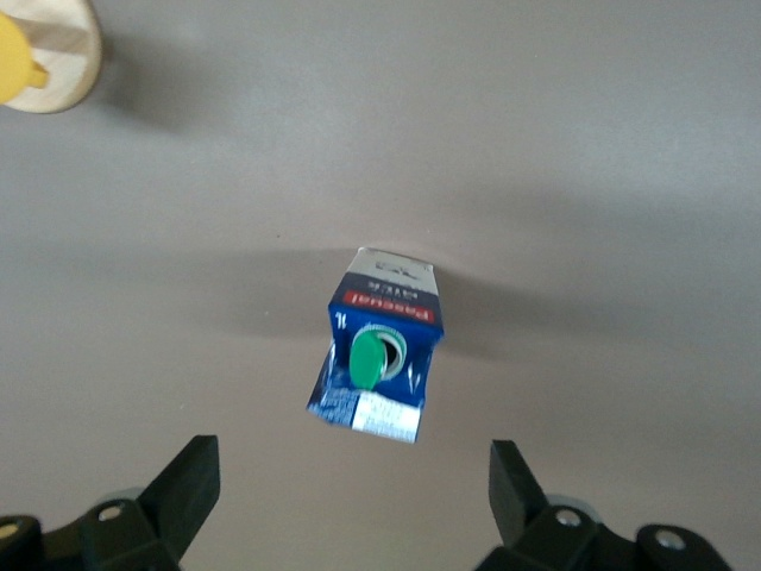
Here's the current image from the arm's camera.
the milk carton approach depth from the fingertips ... 9.8 cm
